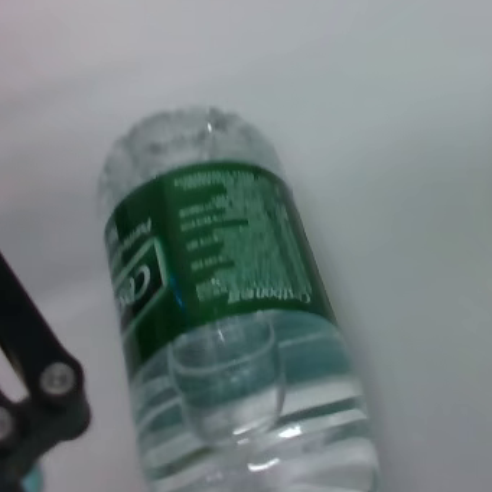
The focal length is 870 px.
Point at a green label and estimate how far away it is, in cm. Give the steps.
Position in the image: (208, 246)
Endpoints: (112, 283), (302, 232)
Apparent size = √((302 - 112)² + (283 - 232)²) = 197 px
Real size ≈ 5.5 cm
Depth = focal length · real size / apparent size = 870 · 5.5 / 197 = 24.3 cm
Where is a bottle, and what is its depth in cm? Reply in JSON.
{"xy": [258, 453], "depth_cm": 20.5}
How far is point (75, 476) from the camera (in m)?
0.262
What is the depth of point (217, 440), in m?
0.206
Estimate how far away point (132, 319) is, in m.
0.235
